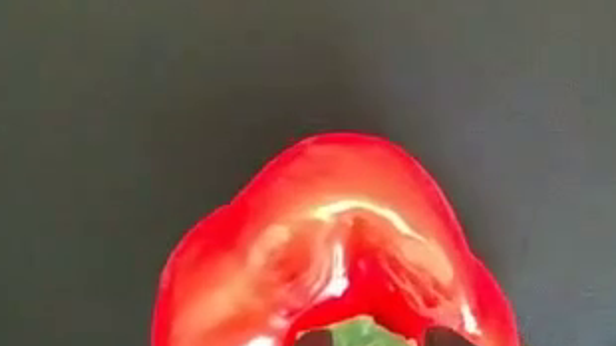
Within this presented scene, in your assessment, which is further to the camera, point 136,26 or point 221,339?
point 136,26

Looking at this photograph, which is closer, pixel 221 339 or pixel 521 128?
pixel 221 339

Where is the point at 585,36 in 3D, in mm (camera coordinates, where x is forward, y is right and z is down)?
(173, 73, -36)

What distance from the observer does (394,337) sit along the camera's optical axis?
110mm

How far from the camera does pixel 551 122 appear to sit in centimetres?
18.1

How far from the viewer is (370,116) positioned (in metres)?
0.187

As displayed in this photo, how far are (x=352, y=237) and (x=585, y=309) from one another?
0.383ft

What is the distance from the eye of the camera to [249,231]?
4.66 inches

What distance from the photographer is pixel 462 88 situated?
0.181m

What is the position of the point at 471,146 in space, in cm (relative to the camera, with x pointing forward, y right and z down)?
(18.6, 4.7, -0.7)

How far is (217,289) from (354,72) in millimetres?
88

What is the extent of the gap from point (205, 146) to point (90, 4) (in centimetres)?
5.0

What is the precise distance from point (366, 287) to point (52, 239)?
0.138 metres

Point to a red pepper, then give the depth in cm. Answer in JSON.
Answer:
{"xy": [326, 303], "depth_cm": 11.1}

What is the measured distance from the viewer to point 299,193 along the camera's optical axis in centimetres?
12.0

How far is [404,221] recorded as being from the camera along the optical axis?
11.8 centimetres

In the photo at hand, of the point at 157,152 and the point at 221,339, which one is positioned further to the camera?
the point at 157,152

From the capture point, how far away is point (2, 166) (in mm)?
207
